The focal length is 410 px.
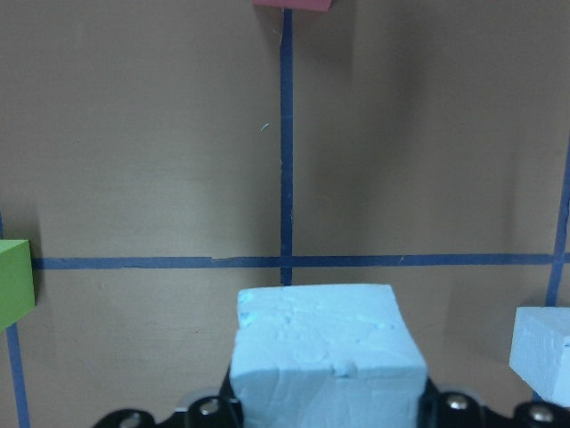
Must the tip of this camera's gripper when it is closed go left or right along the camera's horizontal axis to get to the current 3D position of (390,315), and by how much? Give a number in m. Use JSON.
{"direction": "right", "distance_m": 0.022}

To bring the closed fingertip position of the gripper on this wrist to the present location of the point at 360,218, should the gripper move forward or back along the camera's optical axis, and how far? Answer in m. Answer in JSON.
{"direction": "forward", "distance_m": 0.190}

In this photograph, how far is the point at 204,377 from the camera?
0.373m

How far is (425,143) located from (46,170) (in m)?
0.309

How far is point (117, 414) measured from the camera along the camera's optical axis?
105 millimetres

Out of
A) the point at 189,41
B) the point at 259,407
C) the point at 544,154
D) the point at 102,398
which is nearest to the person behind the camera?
the point at 259,407

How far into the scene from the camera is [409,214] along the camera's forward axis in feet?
1.151

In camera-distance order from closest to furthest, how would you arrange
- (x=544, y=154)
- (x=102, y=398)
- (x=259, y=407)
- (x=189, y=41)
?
(x=259, y=407), (x=189, y=41), (x=544, y=154), (x=102, y=398)

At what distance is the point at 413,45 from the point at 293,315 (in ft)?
0.880

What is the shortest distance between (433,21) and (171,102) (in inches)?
8.46

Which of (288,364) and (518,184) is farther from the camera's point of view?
(518,184)

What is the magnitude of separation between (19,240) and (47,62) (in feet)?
0.477

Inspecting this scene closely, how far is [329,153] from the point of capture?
13.35 inches

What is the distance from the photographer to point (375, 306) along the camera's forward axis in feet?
0.474

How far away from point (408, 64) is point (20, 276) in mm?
354

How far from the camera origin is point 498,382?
1.260 feet

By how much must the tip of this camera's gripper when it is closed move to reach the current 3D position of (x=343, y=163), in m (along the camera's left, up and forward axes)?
(-0.034, 0.100, 0.181)

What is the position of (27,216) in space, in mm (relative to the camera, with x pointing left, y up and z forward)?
(215, 0, 340)

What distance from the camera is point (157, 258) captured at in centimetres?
35.1

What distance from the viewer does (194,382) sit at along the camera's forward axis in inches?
14.69

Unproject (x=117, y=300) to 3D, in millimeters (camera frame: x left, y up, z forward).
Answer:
(147, -73, 356)

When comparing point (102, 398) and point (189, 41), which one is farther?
point (102, 398)

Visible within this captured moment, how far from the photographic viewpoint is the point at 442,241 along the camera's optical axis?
0.356 meters

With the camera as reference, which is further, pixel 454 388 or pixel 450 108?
pixel 454 388

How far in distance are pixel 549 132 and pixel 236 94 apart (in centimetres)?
25.9

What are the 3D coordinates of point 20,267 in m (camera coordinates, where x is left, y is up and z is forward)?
(0.215, -0.042, 0.333)

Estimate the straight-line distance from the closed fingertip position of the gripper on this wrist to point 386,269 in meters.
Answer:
0.212
